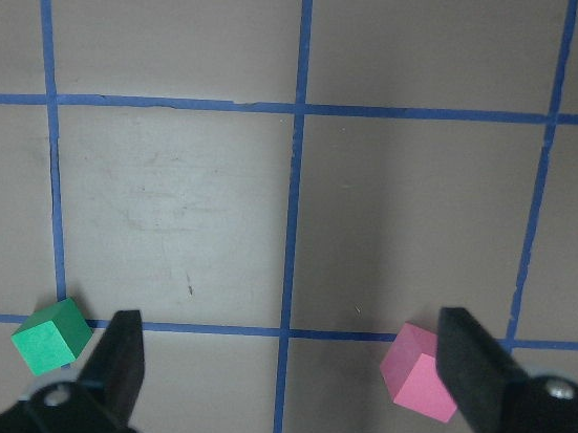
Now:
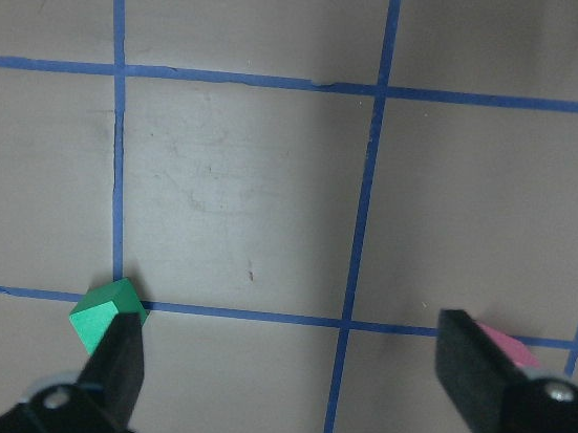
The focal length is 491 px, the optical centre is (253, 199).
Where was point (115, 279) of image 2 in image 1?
[59, 299]
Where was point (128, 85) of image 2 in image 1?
[61, 113]
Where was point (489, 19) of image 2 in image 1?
[394, 38]
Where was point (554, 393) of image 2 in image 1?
on the gripper
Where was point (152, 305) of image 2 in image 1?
[96, 323]
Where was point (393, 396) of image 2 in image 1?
[337, 402]
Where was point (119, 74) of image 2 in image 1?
[51, 104]
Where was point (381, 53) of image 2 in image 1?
[296, 74]
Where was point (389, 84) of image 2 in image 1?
[307, 102]
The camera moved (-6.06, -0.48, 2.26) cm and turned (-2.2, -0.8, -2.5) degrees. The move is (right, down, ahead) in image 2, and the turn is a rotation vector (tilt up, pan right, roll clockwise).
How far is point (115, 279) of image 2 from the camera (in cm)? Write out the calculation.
In image 1: (59, 299)
Lens distortion: small
With the camera's turn undone = (59, 299) rotated by (2.2, 0.8, 2.5) degrees = (64, 271)
Disparity in x = 64 − 115 = -51 px
Pixels from centre = 64 − 253 = -189 px
Depth = (focal length × move right − pixels from centre × move ahead) ÷ disparity = (491 × (-6.06) − (-189) × 2.26) ÷ (-51) = (-2975.46 − (-427.14)) ÷ (-51) = -2548.32 ÷ (-51) = 50.0 cm
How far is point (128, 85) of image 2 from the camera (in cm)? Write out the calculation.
In image 1: (61, 113)
Lens distortion: small
With the camera's turn undone = (61, 113) rotated by (2.2, 0.8, 2.5) degrees = (72, 86)
Disparity in x = 72 − 128 = -56 px
Pixels from centre = 72 − 253 = -181 px
Depth = (focal length × move right − pixels from centre × move ahead) ÷ disparity = (491 × (-6.06) − (-181) × 2.26) ÷ (-56) = (-2975.46 − (-409.06)) ÷ (-56) = -2566.4 ÷ (-56) = 45.8 cm
